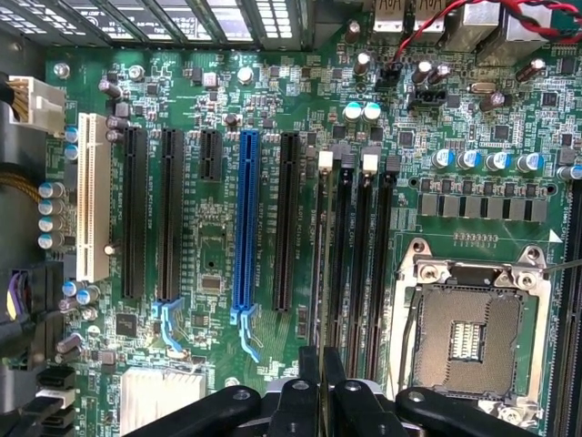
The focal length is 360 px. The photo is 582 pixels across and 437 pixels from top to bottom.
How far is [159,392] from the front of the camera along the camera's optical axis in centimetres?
19.1

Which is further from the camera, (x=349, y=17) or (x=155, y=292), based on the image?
(x=155, y=292)

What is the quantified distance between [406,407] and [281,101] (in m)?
0.148

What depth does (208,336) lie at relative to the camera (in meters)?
0.196

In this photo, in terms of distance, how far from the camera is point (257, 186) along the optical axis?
0.185m

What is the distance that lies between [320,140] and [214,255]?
83 millimetres

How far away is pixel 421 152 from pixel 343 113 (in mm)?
44

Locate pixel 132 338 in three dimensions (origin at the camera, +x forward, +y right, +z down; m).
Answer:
(0.200, -0.089, 0.065)

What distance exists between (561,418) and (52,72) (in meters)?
0.324

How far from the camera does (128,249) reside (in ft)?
0.612

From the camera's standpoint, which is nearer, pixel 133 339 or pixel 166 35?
pixel 166 35

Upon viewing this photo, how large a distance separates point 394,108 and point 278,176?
6.7cm

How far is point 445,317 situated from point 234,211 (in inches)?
4.82

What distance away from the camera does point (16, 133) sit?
18.5 cm

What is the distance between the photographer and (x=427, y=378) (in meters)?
0.185

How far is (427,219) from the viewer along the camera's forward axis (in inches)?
7.17

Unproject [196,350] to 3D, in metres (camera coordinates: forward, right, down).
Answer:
(0.198, -0.052, 0.071)

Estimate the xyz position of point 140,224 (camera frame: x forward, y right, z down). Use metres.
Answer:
(0.191, -0.080, 0.001)

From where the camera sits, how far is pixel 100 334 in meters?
0.201

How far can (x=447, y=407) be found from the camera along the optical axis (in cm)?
8.7
